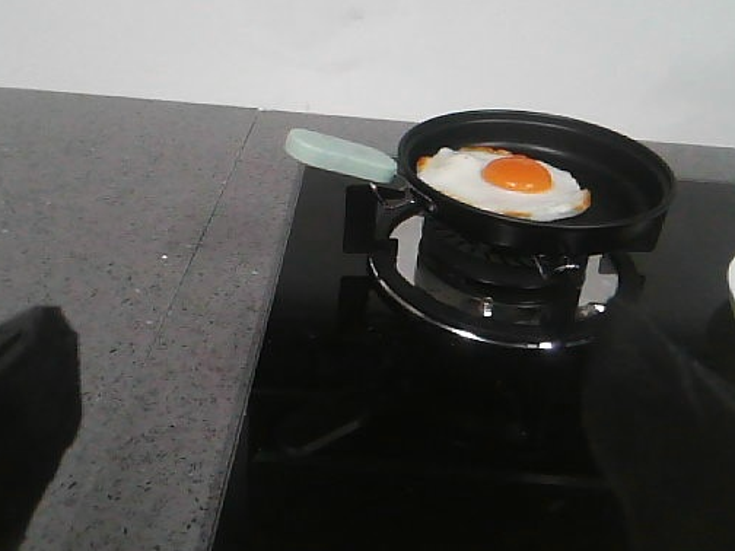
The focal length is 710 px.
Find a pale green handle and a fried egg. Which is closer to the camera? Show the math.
Pale green handle: at (341, 153), depth: about 37.6 cm
Fried egg: at (508, 182), depth: about 44.4 cm
Comparison: 37.6 < 44.4
Closer: pale green handle
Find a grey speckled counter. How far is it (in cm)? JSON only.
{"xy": [64, 226], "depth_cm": 50.2}
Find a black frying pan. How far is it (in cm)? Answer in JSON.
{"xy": [624, 190], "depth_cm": 46.3}
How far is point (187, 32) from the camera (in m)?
0.693
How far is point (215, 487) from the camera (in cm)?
32.0
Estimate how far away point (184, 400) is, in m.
0.366
